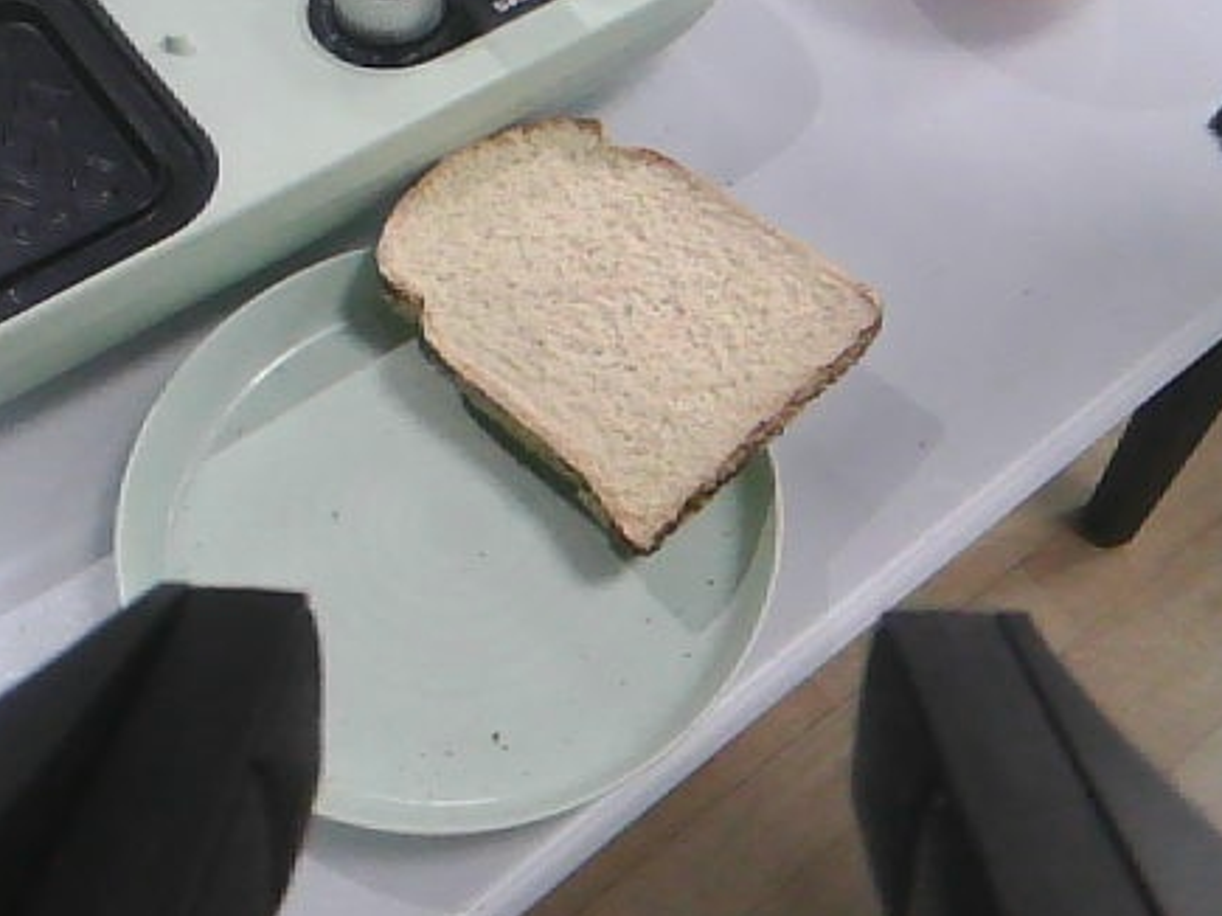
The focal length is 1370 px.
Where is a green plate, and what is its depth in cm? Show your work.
Pixel: (518, 661)
Edges: (143, 433), (701, 712)
Span in pixels = √((701 - 143)² + (712 - 433)²) = 624 px
Actual span ≈ 17.6 cm
Distance = focal length × actual span / span in pixels = 1370 × 17.6 / 624 = 38.6 cm
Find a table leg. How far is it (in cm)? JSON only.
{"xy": [1172, 422], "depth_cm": 106.3}
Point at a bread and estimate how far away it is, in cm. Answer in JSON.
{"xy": [611, 304], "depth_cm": 41.7}
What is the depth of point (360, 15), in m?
0.42
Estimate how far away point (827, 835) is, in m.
1.12
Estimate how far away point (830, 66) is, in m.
0.52
